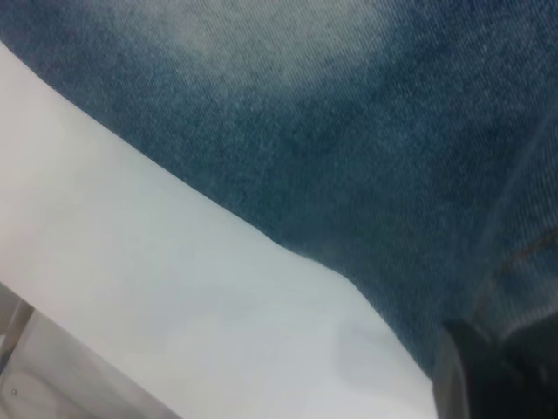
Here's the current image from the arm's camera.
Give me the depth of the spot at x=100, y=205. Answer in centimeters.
24.1 centimeters
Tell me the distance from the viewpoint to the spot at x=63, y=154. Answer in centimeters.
24.8 centimeters
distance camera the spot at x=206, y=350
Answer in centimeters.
22.9 centimeters
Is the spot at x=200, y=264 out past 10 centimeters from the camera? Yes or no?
Yes
